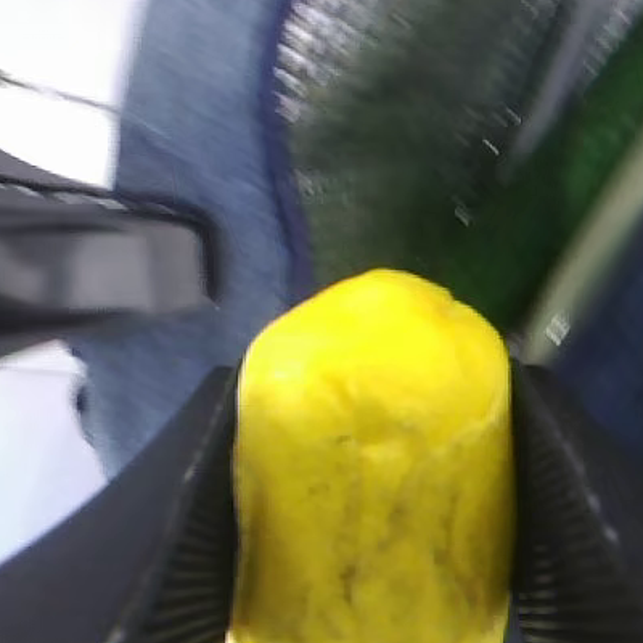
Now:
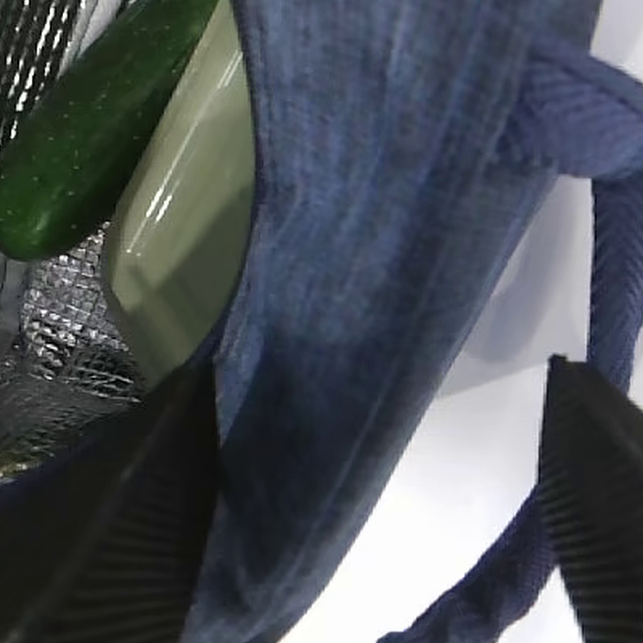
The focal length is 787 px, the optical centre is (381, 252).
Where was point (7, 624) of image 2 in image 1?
on the gripper
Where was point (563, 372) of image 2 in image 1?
on the gripper
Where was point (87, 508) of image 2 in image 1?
on the gripper
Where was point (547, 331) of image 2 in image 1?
out of view
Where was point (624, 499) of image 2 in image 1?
on the gripper
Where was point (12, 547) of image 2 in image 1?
on the gripper
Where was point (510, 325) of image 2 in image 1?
out of view
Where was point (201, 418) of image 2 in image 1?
on the gripper
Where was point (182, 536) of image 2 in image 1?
on the gripper
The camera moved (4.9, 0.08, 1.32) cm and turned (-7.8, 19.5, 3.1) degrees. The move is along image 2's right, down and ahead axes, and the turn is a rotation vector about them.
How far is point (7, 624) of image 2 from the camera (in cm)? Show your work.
Same point in image 1: it moves with the camera, so can't triangulate
Estimated depth ≈ 6.0 cm
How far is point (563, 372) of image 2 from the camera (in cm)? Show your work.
Same point in image 1: it moves with the camera, so can't triangulate
Estimated depth ≈ 11.3 cm
